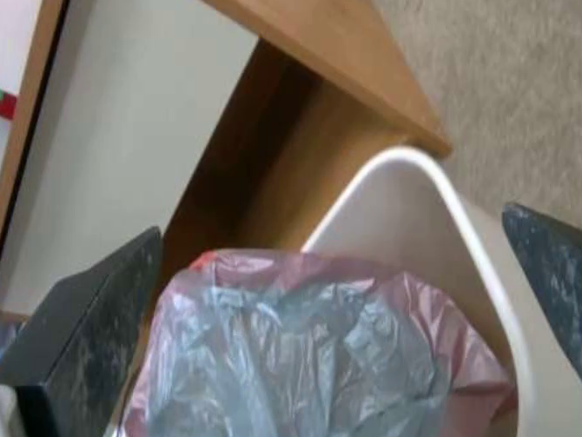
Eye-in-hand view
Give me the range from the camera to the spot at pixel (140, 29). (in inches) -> Around 13.9 inches.
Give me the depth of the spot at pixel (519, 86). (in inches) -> The spot at pixel (519, 86) sits about 18.9 inches away.
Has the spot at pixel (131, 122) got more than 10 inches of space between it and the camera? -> Yep
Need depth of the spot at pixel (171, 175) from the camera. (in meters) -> The camera is 0.452 meters from the spot at pixel (171, 175).
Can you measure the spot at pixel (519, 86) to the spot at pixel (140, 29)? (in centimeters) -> Roughly 41.1 centimeters.
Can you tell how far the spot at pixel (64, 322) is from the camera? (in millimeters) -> It's about 84 millimeters away.
